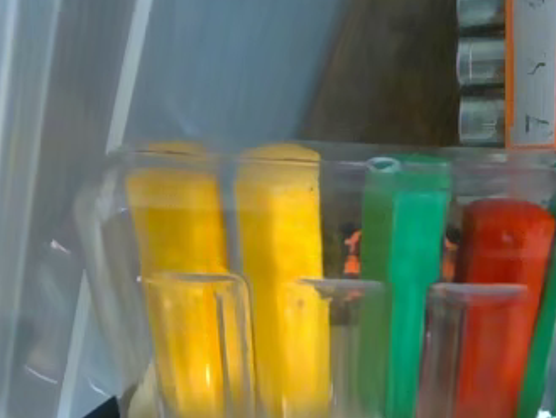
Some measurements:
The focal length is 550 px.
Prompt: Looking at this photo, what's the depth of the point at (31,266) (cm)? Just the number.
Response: 21.1

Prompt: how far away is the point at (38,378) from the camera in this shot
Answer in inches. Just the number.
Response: 9.1

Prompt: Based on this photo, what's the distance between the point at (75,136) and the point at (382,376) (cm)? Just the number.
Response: 14.9

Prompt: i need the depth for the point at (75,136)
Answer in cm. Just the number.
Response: 18.5

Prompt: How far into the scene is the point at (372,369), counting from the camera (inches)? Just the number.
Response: 2.5

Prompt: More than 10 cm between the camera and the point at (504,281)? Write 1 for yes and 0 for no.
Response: 0

